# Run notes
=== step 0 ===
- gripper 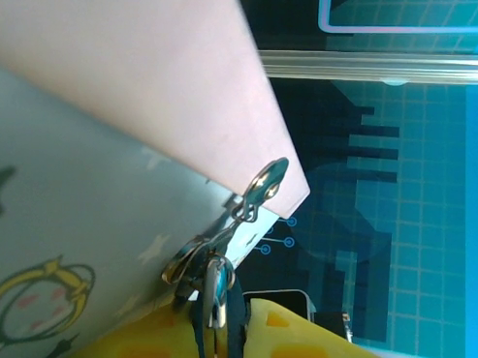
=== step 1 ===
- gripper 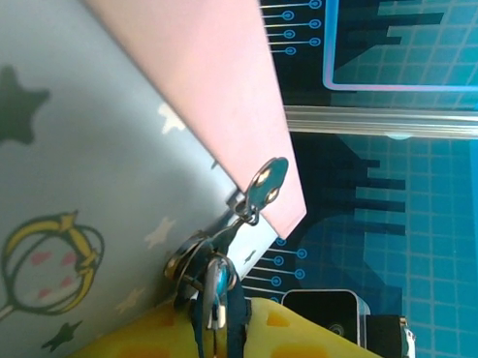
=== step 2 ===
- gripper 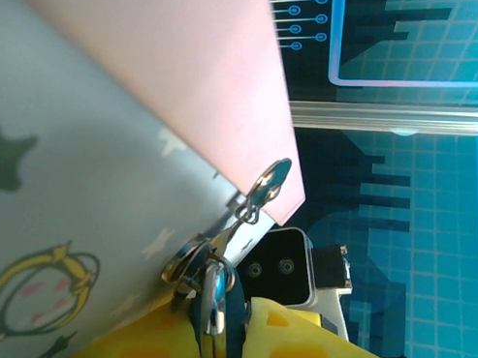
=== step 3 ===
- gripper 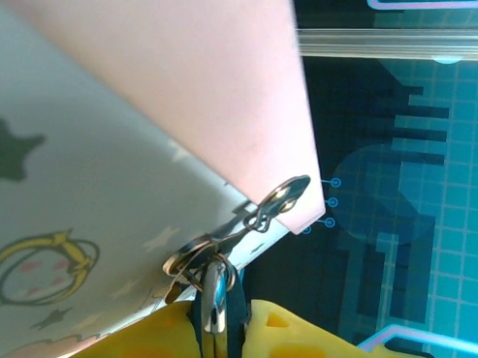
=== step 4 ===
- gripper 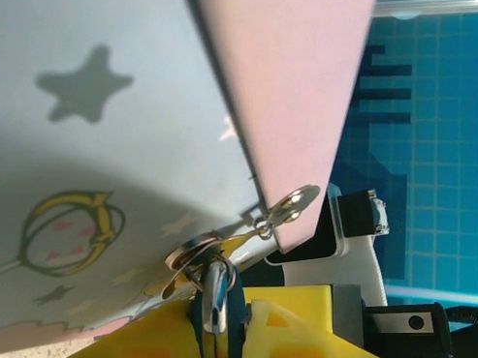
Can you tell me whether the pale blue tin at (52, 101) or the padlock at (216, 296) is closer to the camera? The pale blue tin
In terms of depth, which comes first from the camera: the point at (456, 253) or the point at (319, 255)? The point at (319, 255)
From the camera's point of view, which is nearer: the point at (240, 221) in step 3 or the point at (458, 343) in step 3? The point at (240, 221) in step 3
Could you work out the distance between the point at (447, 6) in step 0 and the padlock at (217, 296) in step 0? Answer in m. 0.669 m
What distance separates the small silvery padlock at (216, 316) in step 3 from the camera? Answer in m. 0.069 m
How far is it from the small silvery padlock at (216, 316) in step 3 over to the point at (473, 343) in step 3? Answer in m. 0.667 m
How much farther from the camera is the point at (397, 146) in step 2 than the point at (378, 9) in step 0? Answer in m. 0.121 m
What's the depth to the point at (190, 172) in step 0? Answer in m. 0.061 m
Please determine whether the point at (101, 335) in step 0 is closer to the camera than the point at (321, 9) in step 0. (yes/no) Yes
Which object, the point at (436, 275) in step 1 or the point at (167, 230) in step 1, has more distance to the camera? The point at (436, 275) in step 1
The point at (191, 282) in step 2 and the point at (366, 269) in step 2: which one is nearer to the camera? The point at (191, 282) in step 2
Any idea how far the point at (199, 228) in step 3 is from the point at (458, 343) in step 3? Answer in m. 0.663 m
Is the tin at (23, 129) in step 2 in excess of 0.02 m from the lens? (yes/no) Yes
